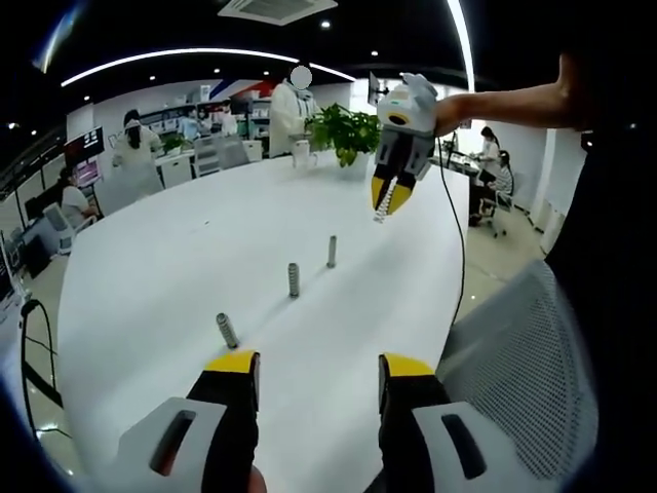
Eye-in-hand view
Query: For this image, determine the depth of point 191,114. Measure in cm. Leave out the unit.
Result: 375
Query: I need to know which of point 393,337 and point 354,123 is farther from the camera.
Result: point 354,123
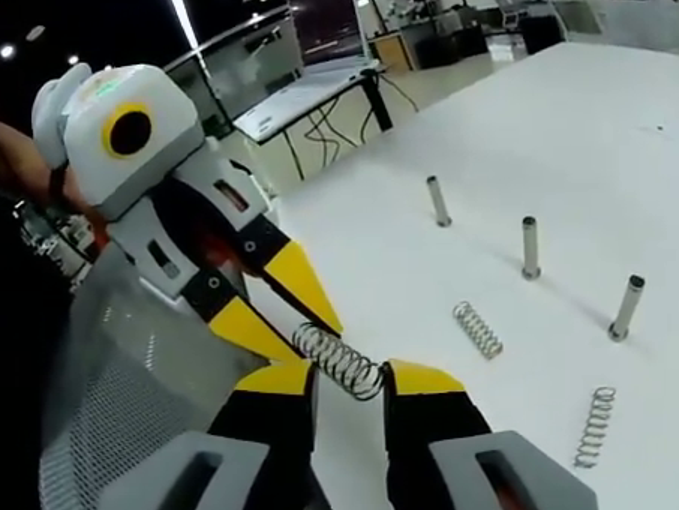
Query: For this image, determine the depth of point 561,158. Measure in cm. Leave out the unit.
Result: 32
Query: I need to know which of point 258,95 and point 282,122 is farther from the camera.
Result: point 258,95
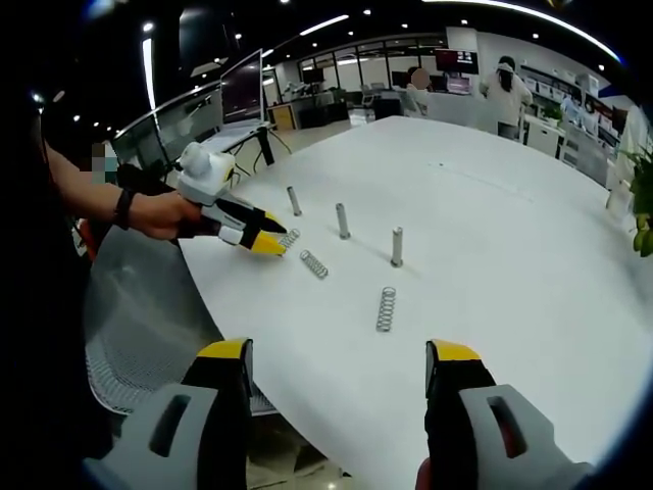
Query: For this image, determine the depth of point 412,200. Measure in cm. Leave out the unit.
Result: 38
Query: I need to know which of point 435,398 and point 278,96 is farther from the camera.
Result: point 278,96
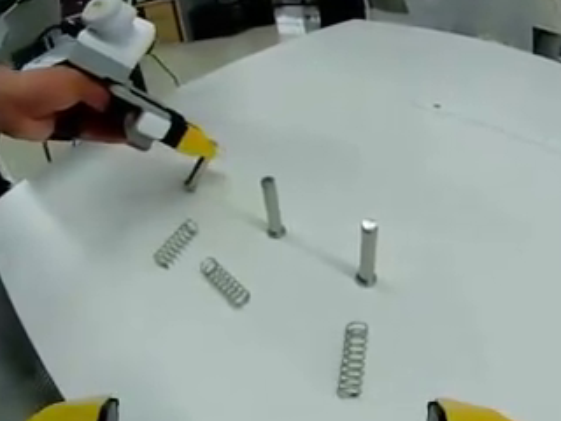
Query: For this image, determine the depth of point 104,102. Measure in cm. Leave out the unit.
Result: 30
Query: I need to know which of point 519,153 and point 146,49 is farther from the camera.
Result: point 519,153
